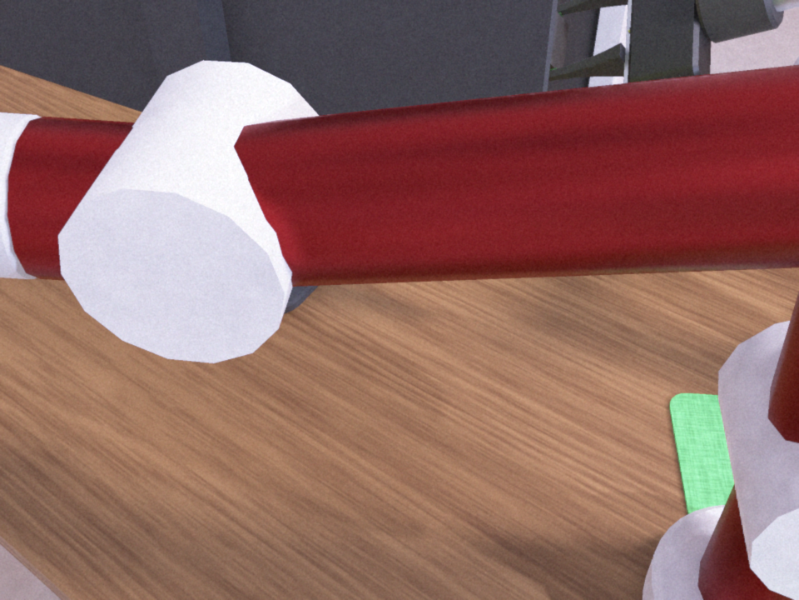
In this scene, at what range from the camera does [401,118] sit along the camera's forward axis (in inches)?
12.14

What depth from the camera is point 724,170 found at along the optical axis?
0.263 metres

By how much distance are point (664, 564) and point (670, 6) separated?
1.388ft

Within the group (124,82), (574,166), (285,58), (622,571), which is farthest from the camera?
(124,82)

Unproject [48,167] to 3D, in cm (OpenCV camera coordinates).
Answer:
(-13.5, -5.1, 32.5)

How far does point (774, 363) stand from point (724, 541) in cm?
10.3

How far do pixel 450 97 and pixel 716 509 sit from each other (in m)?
0.304

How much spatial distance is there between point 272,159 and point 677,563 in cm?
32.5

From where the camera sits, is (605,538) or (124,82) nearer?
(605,538)

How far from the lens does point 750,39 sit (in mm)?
3004

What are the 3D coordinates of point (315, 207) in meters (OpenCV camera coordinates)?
(-0.030, -0.034, 0.307)

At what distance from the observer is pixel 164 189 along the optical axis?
29.5 cm

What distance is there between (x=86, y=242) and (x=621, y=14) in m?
1.735

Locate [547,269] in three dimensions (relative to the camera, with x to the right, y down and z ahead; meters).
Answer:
(0.053, -0.011, 0.302)

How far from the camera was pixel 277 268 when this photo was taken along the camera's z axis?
0.315m

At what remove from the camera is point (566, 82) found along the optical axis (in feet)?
6.264

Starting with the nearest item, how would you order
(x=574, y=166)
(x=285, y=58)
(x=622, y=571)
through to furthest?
(x=574, y=166) < (x=622, y=571) < (x=285, y=58)

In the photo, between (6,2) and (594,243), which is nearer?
(594,243)

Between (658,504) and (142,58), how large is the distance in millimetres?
519

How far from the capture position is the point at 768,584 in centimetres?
36.7

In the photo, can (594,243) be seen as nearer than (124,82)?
Yes

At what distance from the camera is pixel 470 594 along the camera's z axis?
50.0 centimetres

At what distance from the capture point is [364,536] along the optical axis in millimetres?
530
